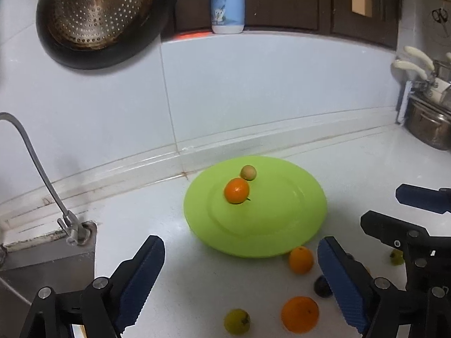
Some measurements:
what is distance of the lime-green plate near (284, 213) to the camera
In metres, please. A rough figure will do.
0.32 m
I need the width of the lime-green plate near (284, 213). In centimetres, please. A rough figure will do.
21 cm
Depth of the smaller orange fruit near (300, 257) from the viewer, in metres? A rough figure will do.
0.23 m
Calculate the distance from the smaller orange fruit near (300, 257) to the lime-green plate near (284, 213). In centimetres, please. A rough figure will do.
9 cm
